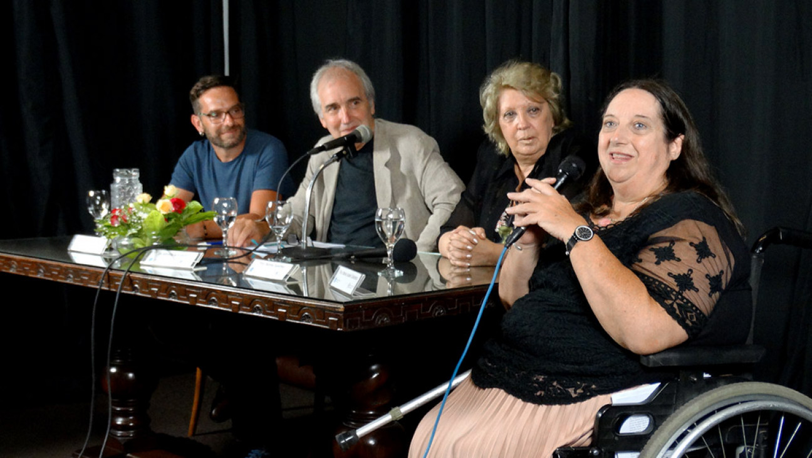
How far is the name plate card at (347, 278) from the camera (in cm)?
169.3
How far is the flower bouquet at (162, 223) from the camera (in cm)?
238.3
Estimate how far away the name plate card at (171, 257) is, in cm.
212.7
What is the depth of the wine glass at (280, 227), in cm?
236.7
